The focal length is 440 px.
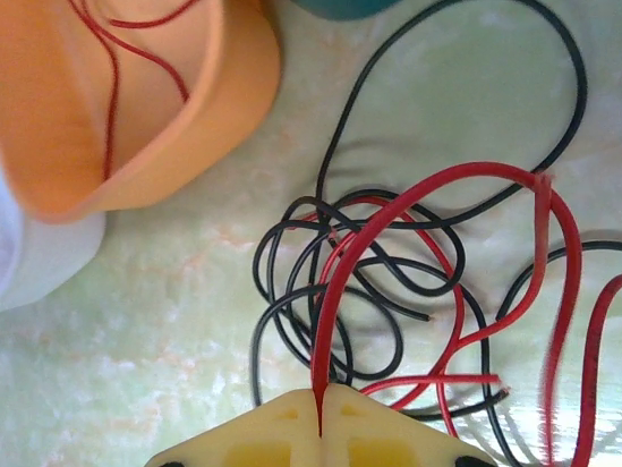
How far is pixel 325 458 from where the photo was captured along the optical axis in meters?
0.064

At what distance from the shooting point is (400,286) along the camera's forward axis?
20.2cm

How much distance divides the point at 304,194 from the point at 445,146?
73 millimetres

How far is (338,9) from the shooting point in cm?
18.0

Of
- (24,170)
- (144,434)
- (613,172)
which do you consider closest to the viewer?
(613,172)

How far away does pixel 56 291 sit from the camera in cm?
33.8

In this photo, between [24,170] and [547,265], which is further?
[24,170]

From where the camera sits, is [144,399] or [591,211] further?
[144,399]

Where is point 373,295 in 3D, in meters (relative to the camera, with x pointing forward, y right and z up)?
(0.204, 0.029, -0.029)

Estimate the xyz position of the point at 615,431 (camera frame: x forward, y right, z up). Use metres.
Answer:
(0.163, 0.114, -0.074)

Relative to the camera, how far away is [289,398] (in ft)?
0.278

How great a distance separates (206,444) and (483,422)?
156mm

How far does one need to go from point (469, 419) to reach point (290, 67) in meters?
0.186

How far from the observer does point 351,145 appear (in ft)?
0.689

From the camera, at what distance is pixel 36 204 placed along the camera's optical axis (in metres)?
0.228

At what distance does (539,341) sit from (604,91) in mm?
97

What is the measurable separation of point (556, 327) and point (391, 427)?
129 mm

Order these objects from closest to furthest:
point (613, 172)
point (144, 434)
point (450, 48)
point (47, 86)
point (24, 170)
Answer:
point (613, 172) < point (450, 48) < point (24, 170) < point (47, 86) < point (144, 434)

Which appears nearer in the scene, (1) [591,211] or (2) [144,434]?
(1) [591,211]

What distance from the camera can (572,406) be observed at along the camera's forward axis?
16.9cm

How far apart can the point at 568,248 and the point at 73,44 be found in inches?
12.54

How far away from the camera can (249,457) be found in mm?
71

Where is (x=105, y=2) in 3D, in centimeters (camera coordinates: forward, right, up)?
(28.2, -13.2, 14.8)
